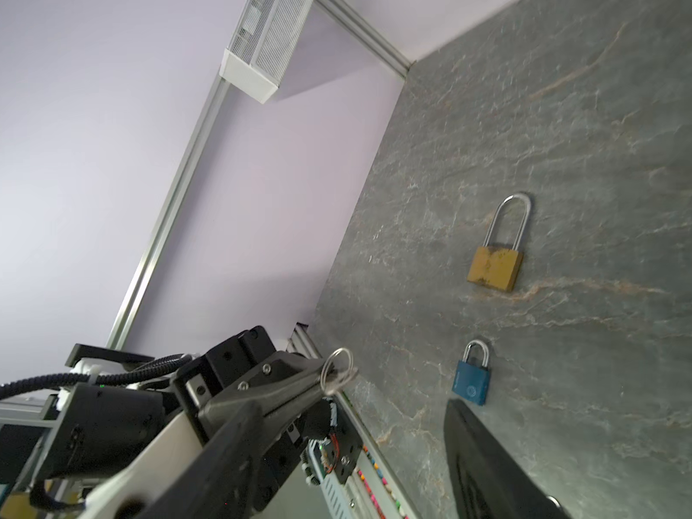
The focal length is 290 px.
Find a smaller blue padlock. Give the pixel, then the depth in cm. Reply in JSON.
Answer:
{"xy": [471, 383], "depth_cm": 32.2}

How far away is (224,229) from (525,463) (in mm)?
667

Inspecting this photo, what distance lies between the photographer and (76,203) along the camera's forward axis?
58.4 cm

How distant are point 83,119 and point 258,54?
363 millimetres

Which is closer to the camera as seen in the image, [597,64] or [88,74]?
[597,64]

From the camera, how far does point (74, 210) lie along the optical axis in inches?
23.03

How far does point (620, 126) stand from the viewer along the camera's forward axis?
0.283 m

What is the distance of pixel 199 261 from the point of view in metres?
0.689

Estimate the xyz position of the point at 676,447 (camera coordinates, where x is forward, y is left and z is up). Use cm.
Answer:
(19.7, -22.5, -12.0)

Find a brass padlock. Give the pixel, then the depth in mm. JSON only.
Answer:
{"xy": [495, 269], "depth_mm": 336}

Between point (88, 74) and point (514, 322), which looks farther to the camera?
point (88, 74)

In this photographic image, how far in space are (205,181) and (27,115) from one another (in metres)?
0.301

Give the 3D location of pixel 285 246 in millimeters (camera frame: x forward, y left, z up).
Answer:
(756, 156, 33)

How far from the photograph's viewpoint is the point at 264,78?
534 millimetres

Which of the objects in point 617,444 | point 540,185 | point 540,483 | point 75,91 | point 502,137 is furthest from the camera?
point 75,91

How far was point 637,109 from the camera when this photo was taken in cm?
27.5

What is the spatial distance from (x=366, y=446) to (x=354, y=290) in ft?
0.880

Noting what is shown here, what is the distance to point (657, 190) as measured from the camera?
24.4cm

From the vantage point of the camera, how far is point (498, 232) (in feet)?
1.203
